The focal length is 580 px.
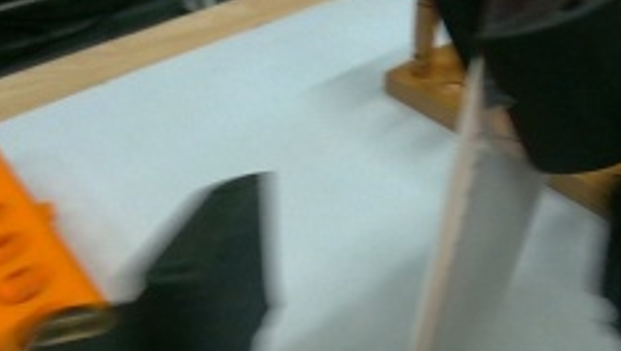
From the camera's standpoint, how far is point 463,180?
90 millimetres

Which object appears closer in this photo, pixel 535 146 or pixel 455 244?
pixel 535 146

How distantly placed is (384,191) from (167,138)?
13.5cm

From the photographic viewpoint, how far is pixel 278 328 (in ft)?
0.795

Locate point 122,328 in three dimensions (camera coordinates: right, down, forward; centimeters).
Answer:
(-2.1, 1.8, 6.8)

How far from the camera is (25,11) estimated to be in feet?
6.546

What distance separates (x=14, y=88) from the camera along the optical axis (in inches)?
17.72

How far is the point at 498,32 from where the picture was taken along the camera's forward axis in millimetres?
71

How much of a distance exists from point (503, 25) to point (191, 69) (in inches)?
14.21

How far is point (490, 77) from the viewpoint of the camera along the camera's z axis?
0.260 feet

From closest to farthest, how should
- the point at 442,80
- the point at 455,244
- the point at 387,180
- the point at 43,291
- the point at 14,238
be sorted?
the point at 455,244 < the point at 43,291 < the point at 14,238 < the point at 387,180 < the point at 442,80

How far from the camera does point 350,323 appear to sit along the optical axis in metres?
0.240

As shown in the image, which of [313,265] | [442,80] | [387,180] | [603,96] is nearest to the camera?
[603,96]

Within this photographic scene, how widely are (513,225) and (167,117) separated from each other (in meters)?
0.305

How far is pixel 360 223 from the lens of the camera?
0.286 metres

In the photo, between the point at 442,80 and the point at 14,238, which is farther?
the point at 442,80

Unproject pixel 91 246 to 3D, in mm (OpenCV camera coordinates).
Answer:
(-103, 35, 288)

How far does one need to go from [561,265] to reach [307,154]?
151mm

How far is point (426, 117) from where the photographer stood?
352 millimetres

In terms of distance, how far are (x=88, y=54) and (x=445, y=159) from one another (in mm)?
312

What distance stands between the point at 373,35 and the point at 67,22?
1743 millimetres

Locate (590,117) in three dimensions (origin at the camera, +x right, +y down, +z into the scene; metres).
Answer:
(0.036, -0.008, 0.070)

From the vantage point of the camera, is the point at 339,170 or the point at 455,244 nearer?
the point at 455,244
